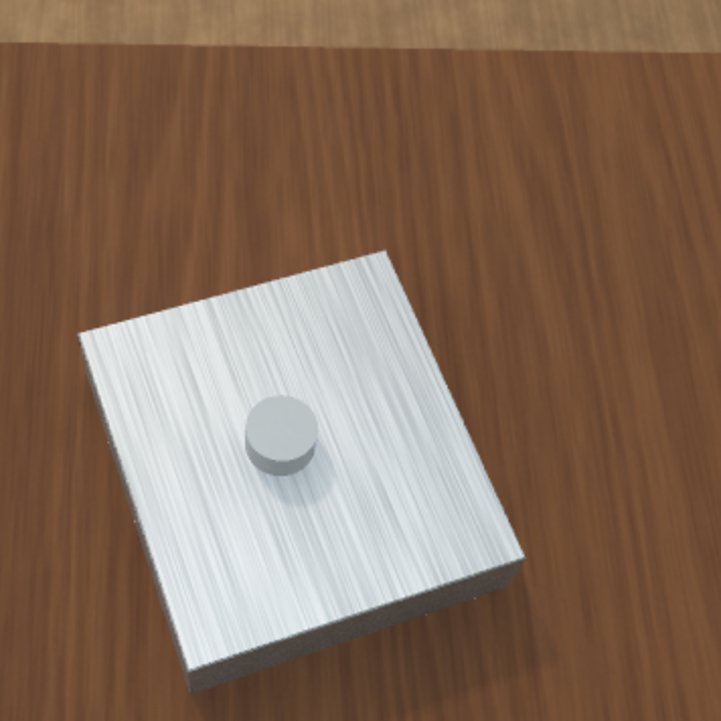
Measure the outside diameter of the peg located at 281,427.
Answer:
Around 1.9 cm
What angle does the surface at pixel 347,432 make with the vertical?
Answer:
Around 90°
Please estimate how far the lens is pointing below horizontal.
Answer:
Around 60°
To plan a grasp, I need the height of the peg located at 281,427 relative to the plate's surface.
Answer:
Around 1.0 cm
